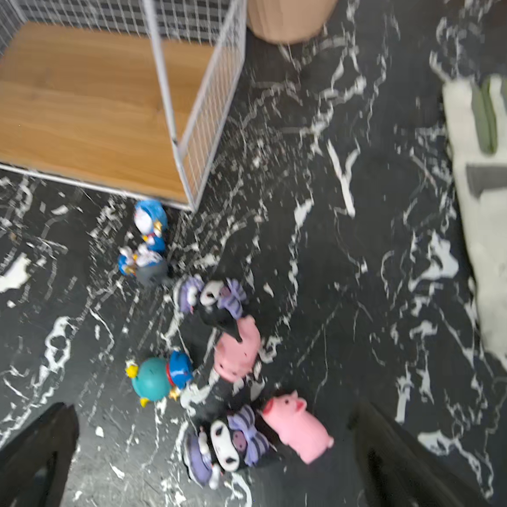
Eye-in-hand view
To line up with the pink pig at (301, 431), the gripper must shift right.
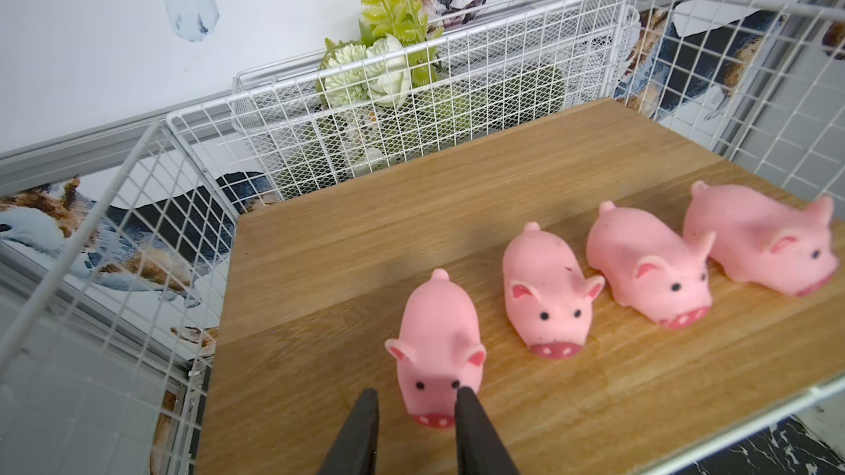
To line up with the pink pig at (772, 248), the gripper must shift right.
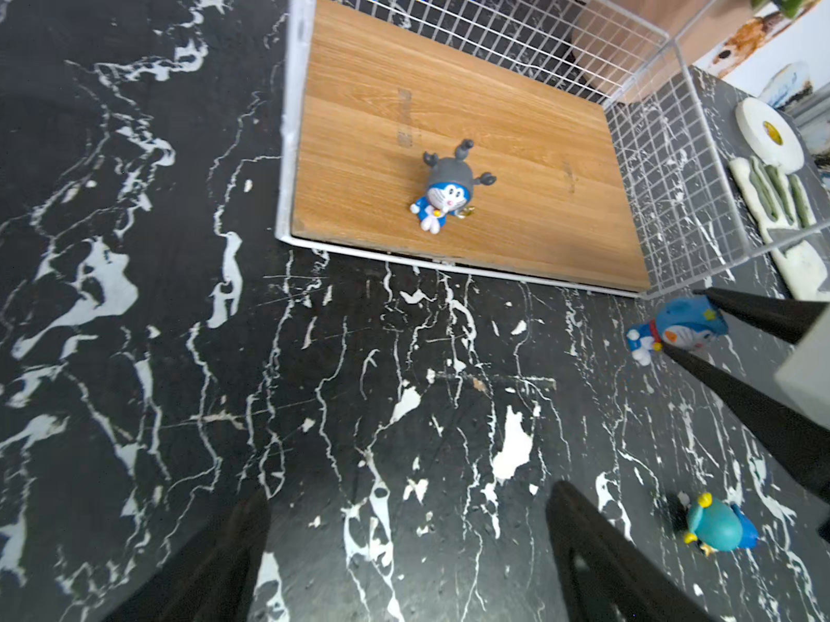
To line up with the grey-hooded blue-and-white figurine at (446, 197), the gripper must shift right.
